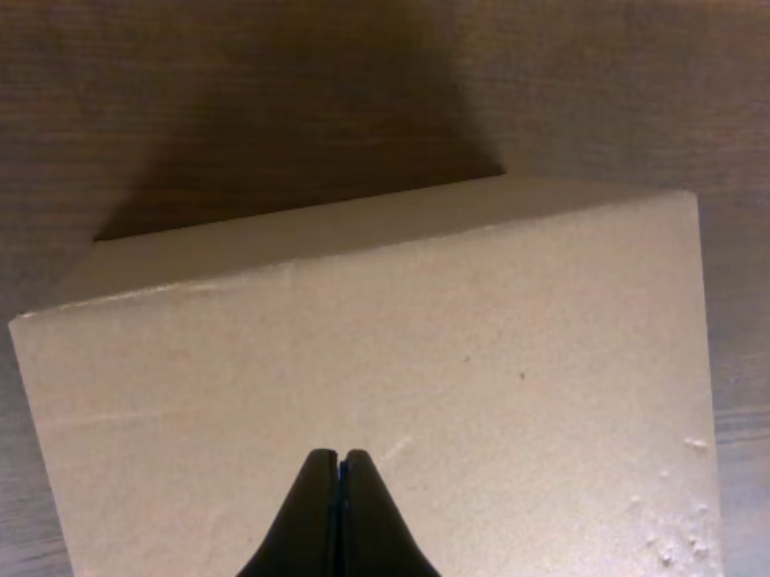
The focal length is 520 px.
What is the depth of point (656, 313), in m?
0.159
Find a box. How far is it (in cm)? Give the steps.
Location: (451, 327)
Endpoints: (25, 386), (707, 374)
Apparent size = √((707 − 25)² + (386 − 374)²) = 682 px
Real size ≈ 19.5 cm
Distance from the camera = focal length × real size / apparent size = 520 × 19.5 / 682 = 14.9 cm
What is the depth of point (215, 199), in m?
0.221
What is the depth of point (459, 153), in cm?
24.6
